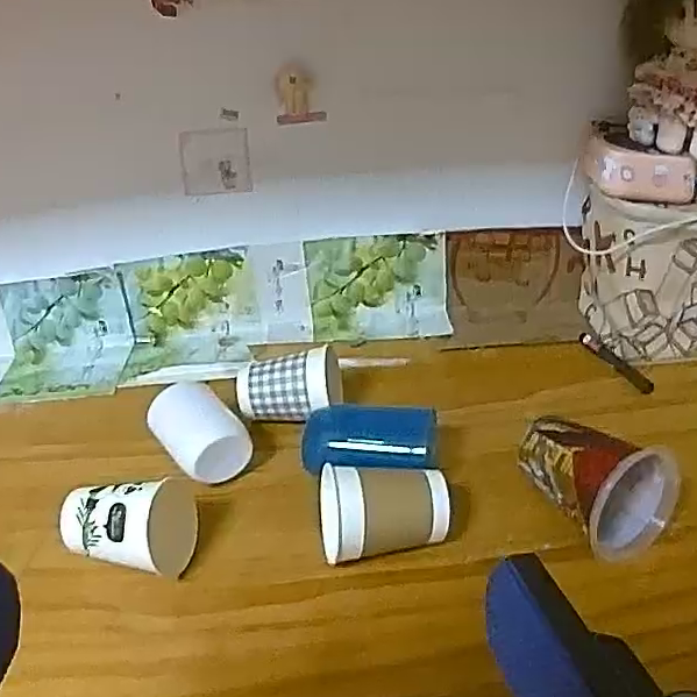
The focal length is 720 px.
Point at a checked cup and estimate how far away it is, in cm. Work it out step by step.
Position in the image: (289, 384)
Edges: (236, 401), (342, 378)
Size in pixels = √((342 - 236)² + (401 - 378)²) = 108 px
True size ≈ 9.6 cm
Depth = focal length × true size / size in pixels = 720 × 9.6 / 108 = 64.0 cm
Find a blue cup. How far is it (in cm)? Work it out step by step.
Position in the image: (370, 439)
Edges: (300, 441), (436, 434)
Size in pixels = √((436 - 300)² + (441 - 434)²) = 136 px
True size ≈ 10.6 cm
Depth = focal length × true size / size in pixels = 720 × 10.6 / 136 = 56.1 cm
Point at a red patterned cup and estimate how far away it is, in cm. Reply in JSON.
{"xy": [595, 483], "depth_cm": 44.1}
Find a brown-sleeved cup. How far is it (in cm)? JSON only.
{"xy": [385, 512], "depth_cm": 47.3}
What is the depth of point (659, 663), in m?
0.38
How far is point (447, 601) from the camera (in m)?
0.46
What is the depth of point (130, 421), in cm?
70.0
